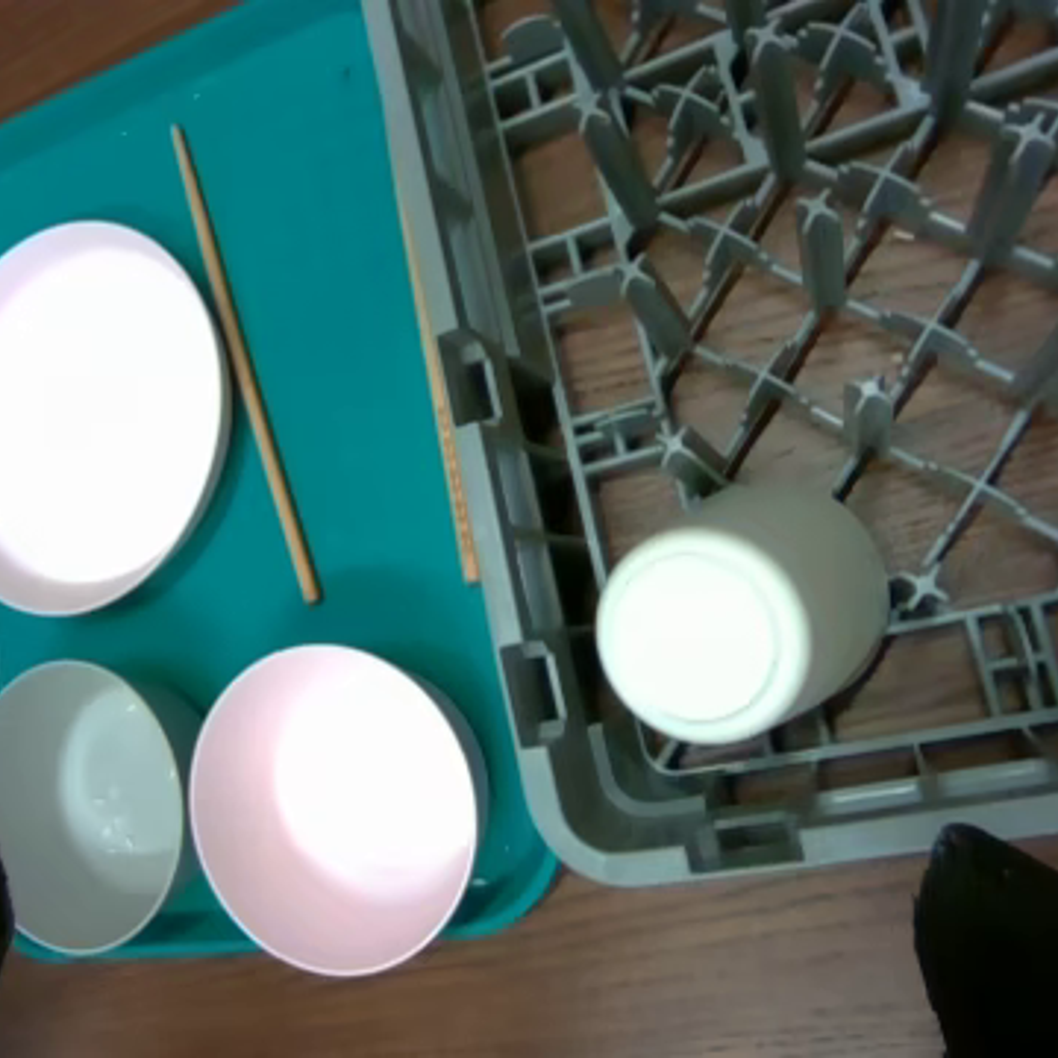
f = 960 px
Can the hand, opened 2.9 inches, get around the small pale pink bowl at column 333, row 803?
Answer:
No.
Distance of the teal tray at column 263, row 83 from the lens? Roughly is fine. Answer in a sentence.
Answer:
It's about 17 inches away.
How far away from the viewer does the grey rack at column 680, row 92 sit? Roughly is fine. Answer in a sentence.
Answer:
It's about 14 inches away.
